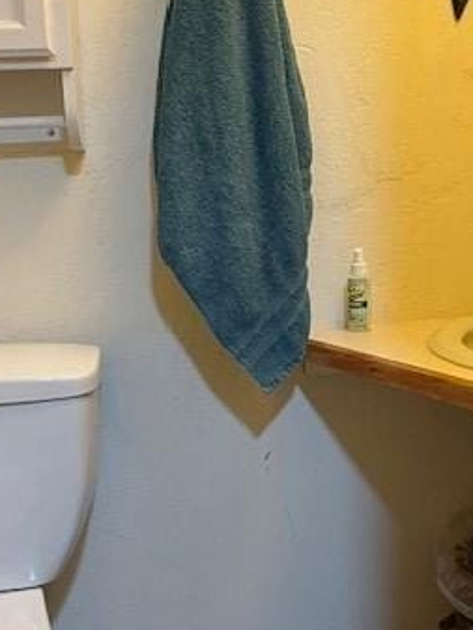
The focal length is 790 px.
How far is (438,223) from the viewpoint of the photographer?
5.01 ft

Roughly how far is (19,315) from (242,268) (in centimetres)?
43

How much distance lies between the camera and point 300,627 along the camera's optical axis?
163 cm

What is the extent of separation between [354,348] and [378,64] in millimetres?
526

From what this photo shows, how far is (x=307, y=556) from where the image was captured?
5.27 ft

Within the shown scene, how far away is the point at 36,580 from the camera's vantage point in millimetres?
1354

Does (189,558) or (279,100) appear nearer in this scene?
(279,100)

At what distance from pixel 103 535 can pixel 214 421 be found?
316 mm

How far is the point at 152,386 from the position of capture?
4.93 ft

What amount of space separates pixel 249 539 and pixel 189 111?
2.77 ft

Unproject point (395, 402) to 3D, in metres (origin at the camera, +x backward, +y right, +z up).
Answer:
(-1.57, 0.32, -0.18)

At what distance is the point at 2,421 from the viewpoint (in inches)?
50.6

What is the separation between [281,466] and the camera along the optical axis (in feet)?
5.14

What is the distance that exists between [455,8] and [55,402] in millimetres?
1007

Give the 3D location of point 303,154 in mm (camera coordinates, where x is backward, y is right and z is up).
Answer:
(-1365, 117, 278)

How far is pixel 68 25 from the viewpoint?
48.8 inches

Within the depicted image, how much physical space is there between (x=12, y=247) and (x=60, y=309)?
0.14 meters

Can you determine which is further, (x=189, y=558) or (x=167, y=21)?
(x=189, y=558)

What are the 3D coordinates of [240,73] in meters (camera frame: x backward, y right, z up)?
(-1.28, 0.01, 0.39)

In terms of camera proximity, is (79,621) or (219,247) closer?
(219,247)

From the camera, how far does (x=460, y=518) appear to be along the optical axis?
1.65m
